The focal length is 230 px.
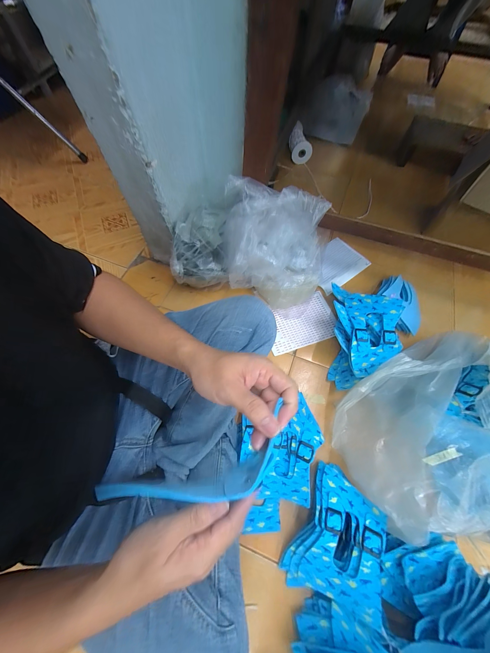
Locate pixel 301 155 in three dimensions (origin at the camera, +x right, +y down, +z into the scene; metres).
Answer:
(0.233, -0.707, 0.931)

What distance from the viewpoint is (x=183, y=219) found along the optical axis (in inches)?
21.78

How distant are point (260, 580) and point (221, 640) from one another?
180 mm

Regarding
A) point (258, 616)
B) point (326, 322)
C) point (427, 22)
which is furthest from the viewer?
point (427, 22)

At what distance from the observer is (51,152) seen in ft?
3.087

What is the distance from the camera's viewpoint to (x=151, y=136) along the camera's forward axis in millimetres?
408

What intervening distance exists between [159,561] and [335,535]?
0.328m

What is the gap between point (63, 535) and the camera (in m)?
0.305

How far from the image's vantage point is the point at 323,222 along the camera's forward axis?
570mm

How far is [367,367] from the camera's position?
1.681ft

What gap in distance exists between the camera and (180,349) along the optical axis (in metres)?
0.246

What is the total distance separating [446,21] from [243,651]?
212.9 cm

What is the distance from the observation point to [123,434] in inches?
13.72

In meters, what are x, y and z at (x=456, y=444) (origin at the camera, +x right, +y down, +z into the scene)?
(0.330, 0.184, 0.351)

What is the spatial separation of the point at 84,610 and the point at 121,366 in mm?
284

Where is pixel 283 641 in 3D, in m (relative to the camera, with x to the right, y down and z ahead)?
(0.065, 0.531, 0.379)

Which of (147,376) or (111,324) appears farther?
(147,376)

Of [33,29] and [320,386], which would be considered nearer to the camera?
[320,386]

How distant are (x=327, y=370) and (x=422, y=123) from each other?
1137 mm

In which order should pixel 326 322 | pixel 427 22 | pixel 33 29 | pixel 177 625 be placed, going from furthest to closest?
pixel 427 22
pixel 33 29
pixel 326 322
pixel 177 625

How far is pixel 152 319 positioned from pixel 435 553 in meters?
0.566

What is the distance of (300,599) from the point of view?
1.309 ft

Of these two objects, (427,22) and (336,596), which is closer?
(336,596)
